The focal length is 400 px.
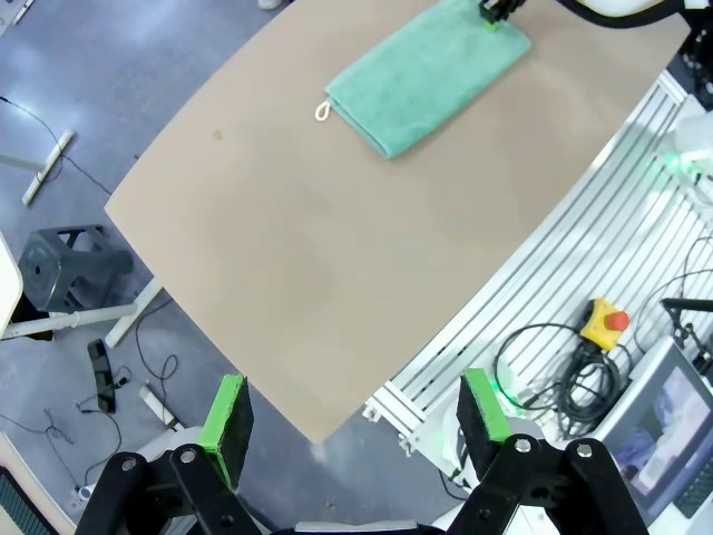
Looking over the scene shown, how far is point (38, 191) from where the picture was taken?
5.532 ft

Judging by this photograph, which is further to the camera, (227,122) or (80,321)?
(80,321)

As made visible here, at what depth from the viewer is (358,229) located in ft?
2.068

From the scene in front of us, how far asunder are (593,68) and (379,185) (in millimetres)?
469

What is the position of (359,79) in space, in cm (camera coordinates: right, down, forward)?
(0.6, -32.9, 62.7)

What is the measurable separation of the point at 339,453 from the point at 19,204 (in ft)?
7.122

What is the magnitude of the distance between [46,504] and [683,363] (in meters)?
1.572

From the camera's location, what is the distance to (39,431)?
1716 millimetres

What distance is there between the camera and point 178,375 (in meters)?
1.615

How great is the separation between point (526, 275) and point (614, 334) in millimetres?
211

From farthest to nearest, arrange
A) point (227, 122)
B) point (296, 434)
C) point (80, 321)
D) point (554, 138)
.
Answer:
1. point (296, 434)
2. point (80, 321)
3. point (227, 122)
4. point (554, 138)

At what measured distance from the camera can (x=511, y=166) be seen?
606mm

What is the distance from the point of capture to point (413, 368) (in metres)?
0.762

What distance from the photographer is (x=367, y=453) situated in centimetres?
155.7

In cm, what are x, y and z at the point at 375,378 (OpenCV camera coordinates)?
(3.2, 16.3, 62.9)

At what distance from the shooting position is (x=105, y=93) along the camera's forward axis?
164.2 centimetres

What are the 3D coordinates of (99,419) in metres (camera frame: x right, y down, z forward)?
(-1.288, 0.723, 1.661)

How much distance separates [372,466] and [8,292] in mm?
1445

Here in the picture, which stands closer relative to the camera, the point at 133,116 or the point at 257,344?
the point at 257,344

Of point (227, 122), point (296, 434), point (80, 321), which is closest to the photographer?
point (227, 122)

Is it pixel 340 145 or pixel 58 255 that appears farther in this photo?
pixel 58 255

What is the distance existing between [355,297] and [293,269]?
109 mm

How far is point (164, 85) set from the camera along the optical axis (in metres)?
1.604
